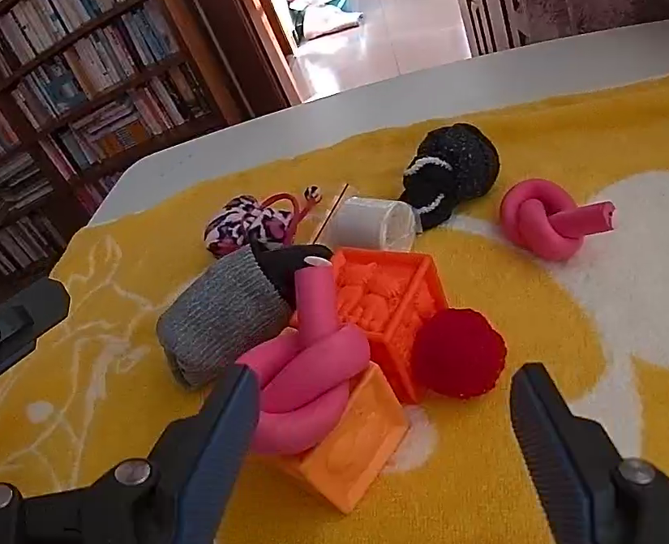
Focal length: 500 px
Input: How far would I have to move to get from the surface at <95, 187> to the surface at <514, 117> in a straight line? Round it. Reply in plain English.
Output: From the surface at <95, 187> to the surface at <514, 117> it is 186 cm.
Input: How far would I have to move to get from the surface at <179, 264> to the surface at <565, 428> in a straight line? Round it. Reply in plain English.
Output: From the surface at <179, 264> to the surface at <565, 428> it is 36 cm.
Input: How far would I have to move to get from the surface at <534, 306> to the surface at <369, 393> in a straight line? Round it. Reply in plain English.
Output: From the surface at <534, 306> to the surface at <369, 393> it is 11 cm.
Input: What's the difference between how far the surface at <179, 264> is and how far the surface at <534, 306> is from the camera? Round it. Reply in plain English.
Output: The distance from the camera to the surface at <179, 264> minus the distance to the surface at <534, 306> comes out to 16 cm.
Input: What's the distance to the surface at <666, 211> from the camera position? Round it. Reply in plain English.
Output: Relative to the camera, the surface at <666, 211> sits at a depth of 25 cm.
